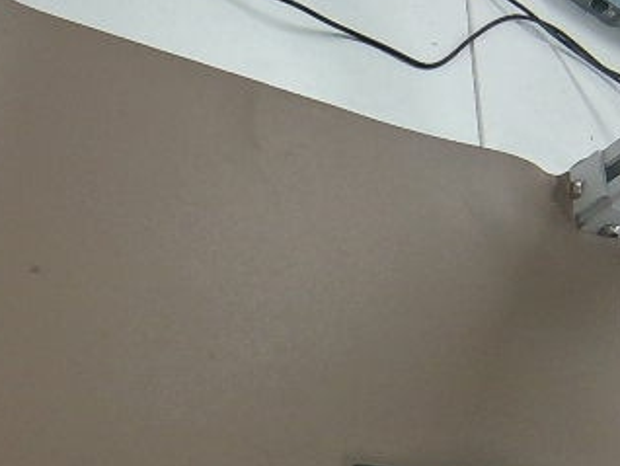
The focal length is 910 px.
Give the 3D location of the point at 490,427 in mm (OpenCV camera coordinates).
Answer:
(73, 80, 376)

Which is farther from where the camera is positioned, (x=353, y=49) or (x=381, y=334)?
(x=353, y=49)

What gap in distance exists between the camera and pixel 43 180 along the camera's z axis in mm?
331

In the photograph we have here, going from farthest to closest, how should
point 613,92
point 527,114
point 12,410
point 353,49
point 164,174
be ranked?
point 613,92
point 527,114
point 353,49
point 164,174
point 12,410

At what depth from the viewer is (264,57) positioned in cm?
56.6

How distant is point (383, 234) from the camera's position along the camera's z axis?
15.63 inches

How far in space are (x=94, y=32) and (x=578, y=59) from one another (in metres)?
0.45

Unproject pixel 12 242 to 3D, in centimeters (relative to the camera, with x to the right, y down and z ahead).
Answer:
(-10.5, 0.3, 31.4)

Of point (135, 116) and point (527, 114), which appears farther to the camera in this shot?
point (527, 114)

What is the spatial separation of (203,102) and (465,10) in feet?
1.14

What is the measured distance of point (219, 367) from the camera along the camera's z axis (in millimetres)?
330

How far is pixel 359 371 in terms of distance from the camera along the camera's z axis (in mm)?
359

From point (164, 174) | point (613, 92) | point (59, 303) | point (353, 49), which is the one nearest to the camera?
point (59, 303)

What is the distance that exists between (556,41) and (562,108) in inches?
2.53

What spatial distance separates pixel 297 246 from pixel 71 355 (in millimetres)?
109

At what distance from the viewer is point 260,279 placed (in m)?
0.36

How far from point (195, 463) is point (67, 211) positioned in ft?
0.34

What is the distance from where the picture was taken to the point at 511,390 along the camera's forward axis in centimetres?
39.1

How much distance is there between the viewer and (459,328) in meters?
0.39

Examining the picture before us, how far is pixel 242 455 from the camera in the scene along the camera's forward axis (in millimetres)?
318

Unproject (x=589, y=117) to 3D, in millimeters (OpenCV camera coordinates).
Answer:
(201, -83, 684)

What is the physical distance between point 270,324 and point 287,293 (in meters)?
0.02

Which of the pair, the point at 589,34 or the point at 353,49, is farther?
the point at 589,34
